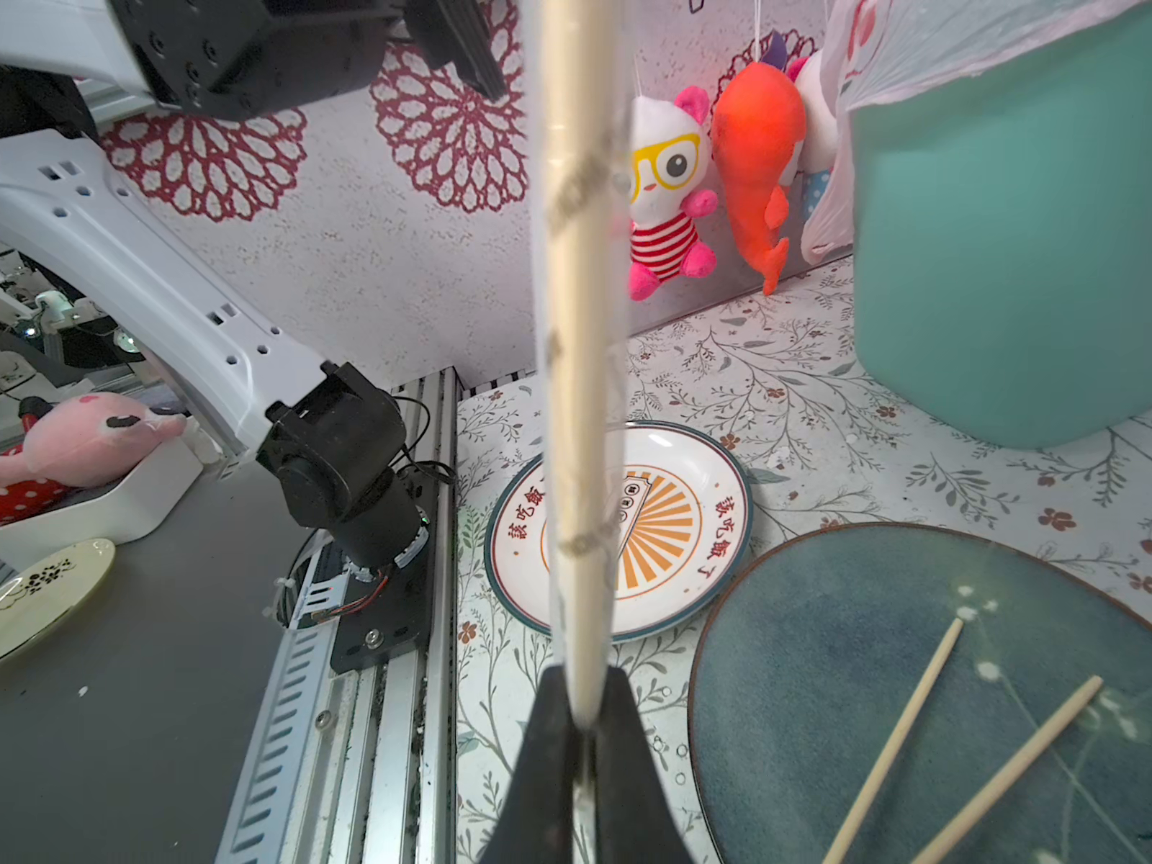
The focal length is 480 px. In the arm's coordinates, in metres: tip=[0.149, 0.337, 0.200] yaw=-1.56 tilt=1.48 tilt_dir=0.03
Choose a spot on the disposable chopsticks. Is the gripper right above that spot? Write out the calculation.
Disposable chopsticks: pixel (577, 418)
Where the gripper would land: below the image
Offset right in the image ≈ 0.015 m
Offset up in the image ≈ -0.004 m
Image right, in the arm's axes = (cos(yaw), sin(yaw)) = (cos(-1.56), sin(-1.56)) = (0.011, -1.000)
Image up, in the arm's axes = (-sin(yaw), cos(yaw)) = (1.000, 0.011)
Move = offset right × image right + offset up × image up = 0.015 × (0.011, -1.000) + (-0.004) × (1.000, 0.011) = (-0.004, -0.015) m
New position = tip + move = (0.149, 0.337) + (-0.004, -0.015) = (0.145, 0.322) m
Distance to move = √((-0.004)² + (-0.015)²) = 0.016 m
Lined up (within 0.02 m)? 0.016 < 0.02, so yes
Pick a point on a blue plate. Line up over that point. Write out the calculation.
Blue plate: pixel (872, 635)
Where the gripper would land: below the image
Offset right in the image ≈ 0.113 m
Offset up in the image ≈ 0.111 m
Image right, in the arm's axes = (cos(yaw), sin(yaw)) = (cos(-1.56), sin(-1.56)) = (0.011, -1.000)
Image up, in the arm's axes = (-sin(yaw), cos(yaw)) = (1.000, 0.011)
Move = offset right × image right + offset up × image up = 0.113 × (0.011, -1.000) + 0.111 × (1.000, 0.011) = (0.112, -0.112) m
New position = tip + move = (0.149, 0.337) + (0.112, -0.112) = (0.261, 0.225) m
Distance to move = √(0.112² + (-0.112)²) = 0.158 m
Lined up before moving (within 0.02 m)? 0.158 ≥ 0.02, so no
